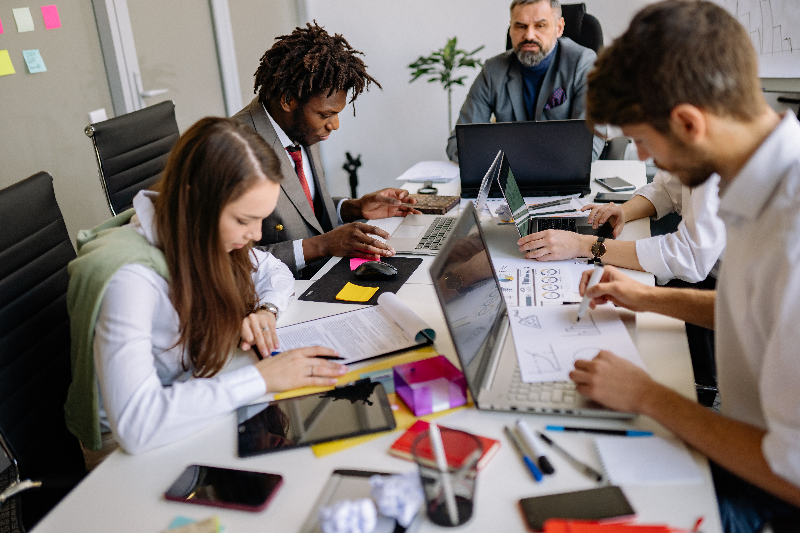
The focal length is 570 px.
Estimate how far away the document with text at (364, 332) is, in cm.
124.3
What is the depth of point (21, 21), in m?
2.488
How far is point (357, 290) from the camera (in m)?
1.462
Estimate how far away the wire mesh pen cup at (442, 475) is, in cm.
74.4
